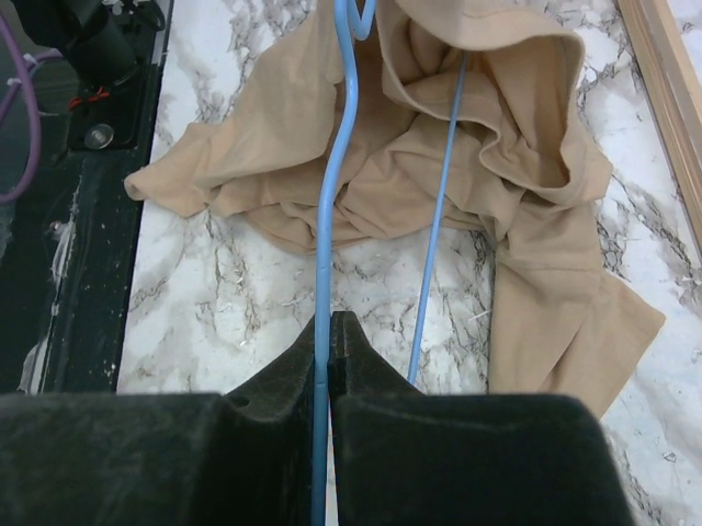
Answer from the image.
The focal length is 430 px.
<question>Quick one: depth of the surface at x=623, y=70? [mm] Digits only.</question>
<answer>420</answer>
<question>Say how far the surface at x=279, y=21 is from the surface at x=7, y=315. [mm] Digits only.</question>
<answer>401</answer>
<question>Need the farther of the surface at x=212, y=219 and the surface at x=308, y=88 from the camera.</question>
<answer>surface at x=212, y=219</answer>
